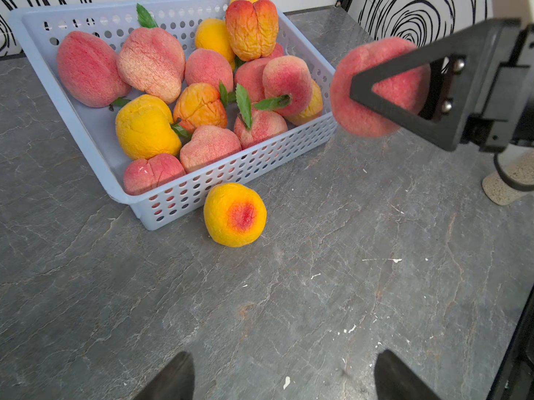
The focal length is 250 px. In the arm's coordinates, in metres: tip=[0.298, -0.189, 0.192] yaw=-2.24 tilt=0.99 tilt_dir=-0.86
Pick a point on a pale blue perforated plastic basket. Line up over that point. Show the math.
Pale blue perforated plastic basket: at (42, 26)
Going straight down, the gripper lands at: (233, 362)
Gap right in the picture ≈ -0.247 m
Gap up in the picture ≈ 0.309 m
Picture right, in the arm's axes = (cos(yaw), sin(yaw)) = (cos(-2.24), sin(-2.24)) = (-0.620, -0.784)
Picture up, in the arm's axes = (-sin(yaw), cos(yaw)) = (0.784, -0.620)
Move = gap right · picture right + gap up · picture up = -0.247 · (-0.620, -0.784) + 0.309 · (0.784, -0.620) = (0.395, 0.002) m
Target = tip + move = (0.298, -0.189) + (0.395, 0.002) = (0.693, -0.187) m
Distance to move = √(0.395² + 0.002²) = 0.395 m
Lined up already (within 0.02 m)? 0.395 ≥ 0.02, so no
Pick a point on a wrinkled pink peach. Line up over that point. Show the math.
Wrinkled pink peach: at (86, 60)
Going straight down, the gripper lands at: (233, 362)
Gap right in the picture ≈ -0.198 m
Gap up in the picture ≈ 0.283 m
Picture right, in the arm's axes = (cos(yaw), sin(yaw)) = (cos(-2.24), sin(-2.24)) = (-0.620, -0.784)
Picture up, in the arm's axes = (-sin(yaw), cos(yaw)) = (0.784, -0.620)
Move = gap right · picture right + gap up · picture up = -0.198 · (-0.620, -0.784) + 0.283 · (0.784, -0.620) = (0.345, -0.020) m
Target = tip + move = (0.298, -0.189) + (0.345, -0.020) = (0.643, -0.209) m
Distance to move = √(0.345² + (-0.020)²) = 0.346 m
Lined up already (within 0.02 m)? 0.346 ≥ 0.02, so no
